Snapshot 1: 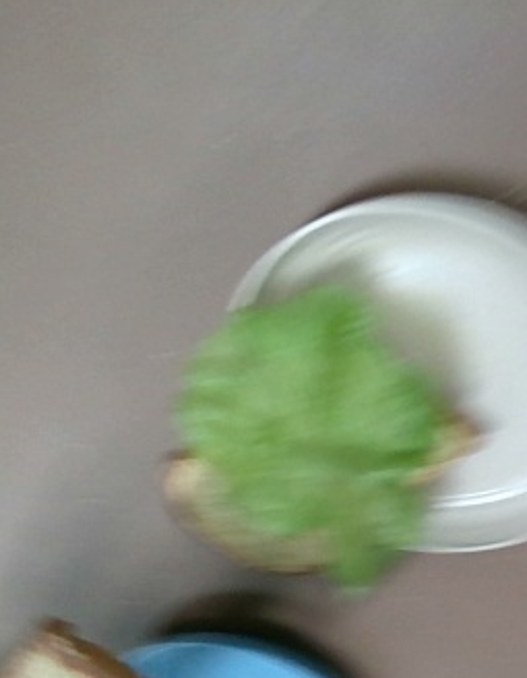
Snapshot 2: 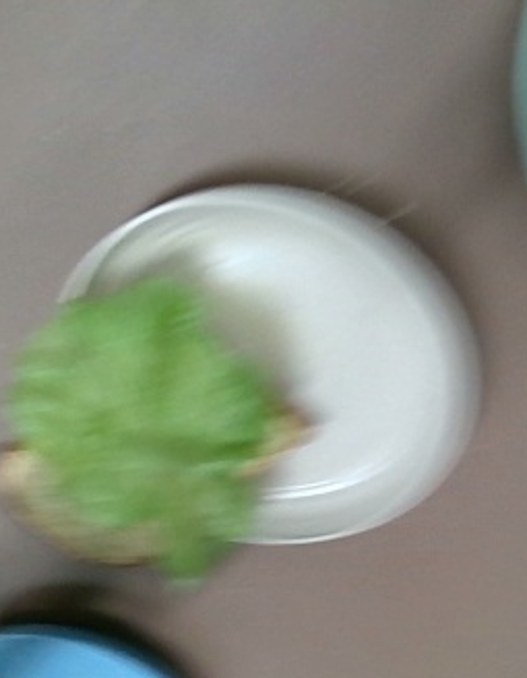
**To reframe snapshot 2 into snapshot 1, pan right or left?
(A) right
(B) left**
(B) left

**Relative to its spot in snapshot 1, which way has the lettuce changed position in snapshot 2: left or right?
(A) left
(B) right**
(A) left

